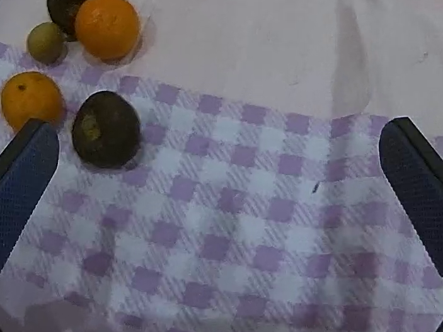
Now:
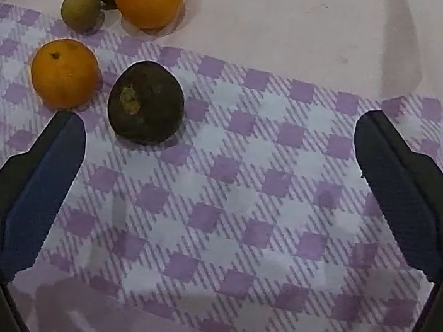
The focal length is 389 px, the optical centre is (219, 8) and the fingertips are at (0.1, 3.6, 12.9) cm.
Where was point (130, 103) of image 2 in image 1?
[91, 130]
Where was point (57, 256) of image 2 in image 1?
[32, 274]
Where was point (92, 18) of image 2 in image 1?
[56, 50]
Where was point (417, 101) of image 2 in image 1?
[366, 119]
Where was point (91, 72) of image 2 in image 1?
[55, 101]
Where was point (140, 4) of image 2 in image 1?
[99, 36]
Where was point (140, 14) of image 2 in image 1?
[100, 46]
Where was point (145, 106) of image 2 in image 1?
[104, 133]
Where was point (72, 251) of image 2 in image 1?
[45, 269]
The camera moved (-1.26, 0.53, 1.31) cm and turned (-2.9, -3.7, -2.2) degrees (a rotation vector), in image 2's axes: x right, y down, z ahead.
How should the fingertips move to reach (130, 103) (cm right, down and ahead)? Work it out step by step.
Match in image 1: (91, 130)
Lens distortion: too large to triangulate
Estimated depth ≈ 17.5 cm
Right of the camera ≈ -4.2 cm
Down from the camera ≈ 4.5 cm
Offset = (right, down, depth) - fingertips = (-4.2, 4.5, 17.5) - (0.1, 3.6, 12.9) = (-4.3, 0.9, 4.6) cm
Would closing now pinch that exact spot? no
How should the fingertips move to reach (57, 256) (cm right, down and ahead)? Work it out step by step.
Match in image 1: (32, 274)
Lens distortion: too large to triangulate
Estimated depth ≈ 14.2 cm
Right of the camera ≈ -7.6 cm
Down from the camera ≈ 11.6 cm
Offset = (right, down, depth) - fingertips = (-7.6, 11.6, 14.2) - (0.1, 3.6, 12.9) = (-7.7, 8.0, 1.3) cm
Would closing now pinch that exact spot? no
